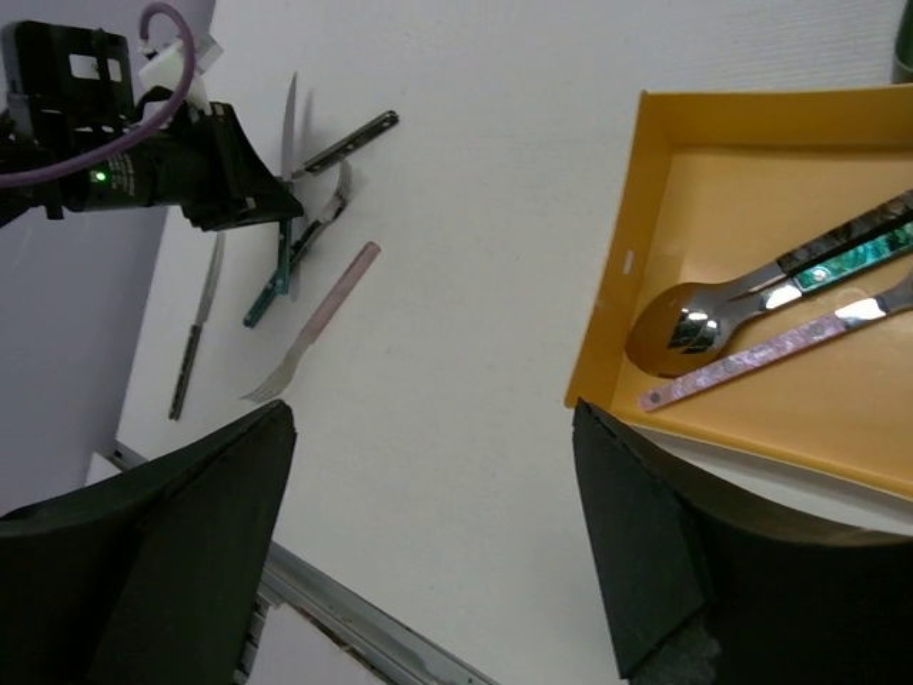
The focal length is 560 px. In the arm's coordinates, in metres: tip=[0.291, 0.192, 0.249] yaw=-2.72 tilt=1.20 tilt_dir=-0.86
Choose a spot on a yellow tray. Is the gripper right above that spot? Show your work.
Yellow tray: pixel (739, 177)
Where the gripper would land: (675, 449)
Offset right in the picture ≈ 0.052 m
Offset up in the picture ≈ 0.160 m
Picture right, in the arm's axes = (cos(yaw), sin(yaw)) = (cos(-2.72), sin(-2.72)) = (-0.912, -0.409)
Picture up, in the arm's axes = (-sin(yaw), cos(yaw)) = (0.409, -0.912)
Move = offset right * picture right + offset up * picture up = 0.052 * (-0.912, -0.409) + 0.160 * (0.409, -0.912) = (0.018, -0.167) m
Target = tip + move = (0.291, 0.192) + (0.018, -0.167) = (0.309, 0.025) m
Distance to move = sqrt(0.018^2 + (-0.167)^2) = 0.168 m
Lined up (within 0.02 m)? 0.168 >= 0.02, so no
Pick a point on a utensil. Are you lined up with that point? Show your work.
Utensil: pixel (674, 320)
Where the gripper would land: (675, 449)
Offset right in the picture ≈ 0.008 m
Offset up in the picture ≈ 0.075 m
Picture right, in the arm's axes = (cos(yaw), sin(yaw)) = (cos(-2.72), sin(-2.72)) = (-0.912, -0.409)
Picture up, in the arm's axes = (-sin(yaw), cos(yaw)) = (0.409, -0.912)
Move = offset right * picture right + offset up * picture up = 0.008 * (-0.912, -0.409) + 0.075 * (0.409, -0.912) = (0.023, -0.072) m
Target = tip + move = (0.291, 0.192) + (0.023, -0.072) = (0.314, 0.120) m
Distance to move = sqrt(0.023^2 + (-0.072)^2) = 0.076 m
Lined up (within 0.02 m)? 0.076 >= 0.02, so no
